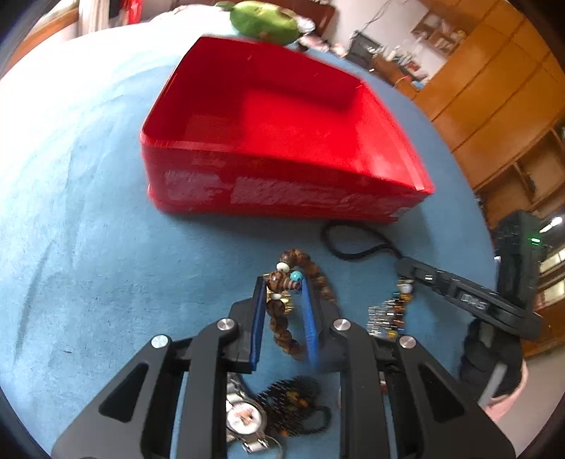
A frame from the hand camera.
- How far off is the spot at (106, 245) from whoever took this picture? Report lengths in cm.
- Around 10.9 cm
- How far off is the spot at (295, 313) from whoever took this picture? Report lengths in cm.
- Around 14.3 cm
- How far off is the wristwatch at (244, 416) from whoever took this picture? Report lengths in cm.
- Around 9.5 cm
- How far off is the spot at (122, 313) from whoever took this picture? Report lengths in cm.
- Around 9.9 cm
- How far off is the spot at (322, 360) from whoever took this picture? Report lengths in cm.
- Around 5.9 cm
- How far off is the spot at (279, 179) from whoever took this picture? Report lengths in cm.
- Around 11.9 cm
- Estimate depth: the spot at (325, 64). Report lengths in cm.
- Around 23.5 cm
